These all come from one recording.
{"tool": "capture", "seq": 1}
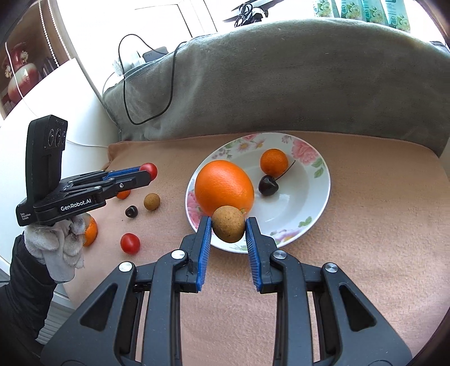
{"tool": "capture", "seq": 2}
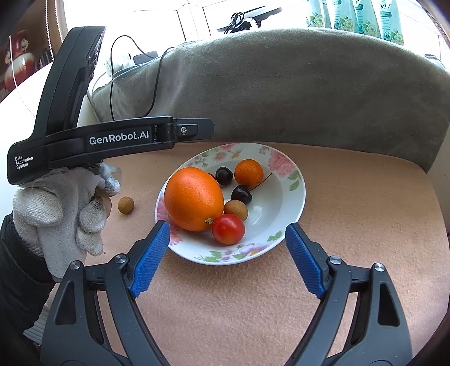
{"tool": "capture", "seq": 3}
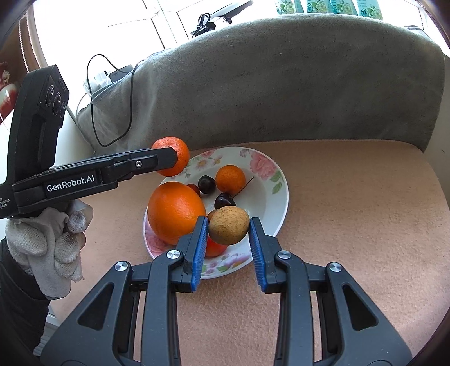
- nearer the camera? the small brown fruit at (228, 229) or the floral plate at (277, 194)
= small brown fruit
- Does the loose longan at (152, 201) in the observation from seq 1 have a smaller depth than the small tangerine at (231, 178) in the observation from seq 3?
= no
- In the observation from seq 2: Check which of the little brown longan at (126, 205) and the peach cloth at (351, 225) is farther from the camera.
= little brown longan
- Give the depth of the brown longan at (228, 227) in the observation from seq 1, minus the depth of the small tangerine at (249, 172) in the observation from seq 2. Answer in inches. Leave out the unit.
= -3.8
